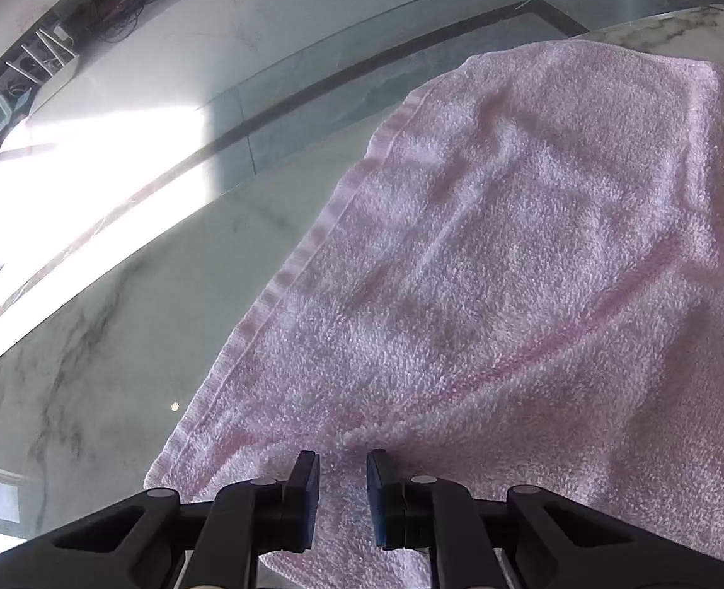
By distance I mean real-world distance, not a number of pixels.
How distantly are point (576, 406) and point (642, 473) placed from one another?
0.104 feet

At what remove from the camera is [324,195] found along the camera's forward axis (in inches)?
9.29

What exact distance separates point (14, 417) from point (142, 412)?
5.58 inches

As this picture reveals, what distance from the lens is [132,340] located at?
9.53 inches

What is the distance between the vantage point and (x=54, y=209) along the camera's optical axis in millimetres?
1202

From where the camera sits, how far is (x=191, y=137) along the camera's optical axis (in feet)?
3.64

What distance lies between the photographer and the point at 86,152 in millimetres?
1115

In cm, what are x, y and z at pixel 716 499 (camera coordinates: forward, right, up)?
(10.9, 11.6, -6.2)

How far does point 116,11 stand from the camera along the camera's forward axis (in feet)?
3.41

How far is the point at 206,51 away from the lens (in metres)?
1.03

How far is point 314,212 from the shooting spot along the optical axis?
23.3 cm

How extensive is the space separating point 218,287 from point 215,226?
0.04 meters

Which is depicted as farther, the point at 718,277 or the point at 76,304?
the point at 76,304

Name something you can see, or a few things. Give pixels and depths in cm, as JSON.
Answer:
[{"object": "glossy floor", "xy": [272, 31], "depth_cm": 104.7}]

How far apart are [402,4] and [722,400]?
124.3 centimetres

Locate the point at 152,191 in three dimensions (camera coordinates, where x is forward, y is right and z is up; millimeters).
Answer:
(1085, -518, 268)

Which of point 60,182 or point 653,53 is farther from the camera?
point 60,182
